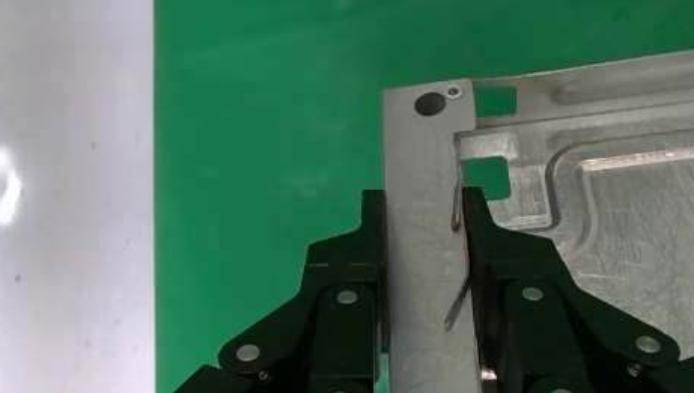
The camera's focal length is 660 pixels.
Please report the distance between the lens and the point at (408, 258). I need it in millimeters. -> 151
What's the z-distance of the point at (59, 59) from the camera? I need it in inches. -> 18.8
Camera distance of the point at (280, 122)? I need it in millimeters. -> 257
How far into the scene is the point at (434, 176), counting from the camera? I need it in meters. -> 0.161
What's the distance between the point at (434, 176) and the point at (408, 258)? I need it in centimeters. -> 2.3
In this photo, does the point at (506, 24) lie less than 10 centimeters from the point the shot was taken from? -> No.
